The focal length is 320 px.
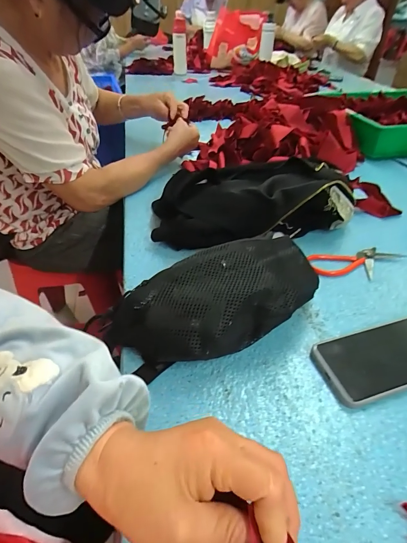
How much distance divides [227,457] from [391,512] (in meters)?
0.189

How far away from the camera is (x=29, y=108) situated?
501 mm

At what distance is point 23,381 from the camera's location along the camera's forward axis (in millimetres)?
219

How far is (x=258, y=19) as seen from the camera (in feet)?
4.925

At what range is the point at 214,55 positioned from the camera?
163.3cm

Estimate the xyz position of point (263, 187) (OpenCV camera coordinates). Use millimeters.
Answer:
(95, -135, 503)

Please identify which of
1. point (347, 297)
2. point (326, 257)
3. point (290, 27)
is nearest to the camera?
point (347, 297)

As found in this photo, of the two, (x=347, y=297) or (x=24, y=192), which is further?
(x=24, y=192)

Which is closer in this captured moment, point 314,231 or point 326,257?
point 326,257

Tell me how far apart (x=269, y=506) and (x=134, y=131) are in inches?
36.72

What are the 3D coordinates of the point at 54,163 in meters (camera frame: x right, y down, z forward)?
(-0.259, -0.188, 0.551)

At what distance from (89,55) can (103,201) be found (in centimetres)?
183.8

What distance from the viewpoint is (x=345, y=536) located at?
9.72 inches

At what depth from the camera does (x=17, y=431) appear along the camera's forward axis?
0.206 metres

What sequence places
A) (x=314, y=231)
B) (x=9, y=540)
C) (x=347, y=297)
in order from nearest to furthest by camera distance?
(x=9, y=540) < (x=347, y=297) < (x=314, y=231)

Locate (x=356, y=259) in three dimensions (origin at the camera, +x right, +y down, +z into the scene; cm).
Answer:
(24.0, -1.9, 49.4)

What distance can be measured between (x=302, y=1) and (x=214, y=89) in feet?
4.091

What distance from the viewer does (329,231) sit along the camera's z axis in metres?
0.553

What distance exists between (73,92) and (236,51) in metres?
1.238

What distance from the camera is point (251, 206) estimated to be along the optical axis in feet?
1.632

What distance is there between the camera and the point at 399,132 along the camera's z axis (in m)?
0.755

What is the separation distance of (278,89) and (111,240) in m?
0.965

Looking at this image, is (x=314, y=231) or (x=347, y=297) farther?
(x=314, y=231)
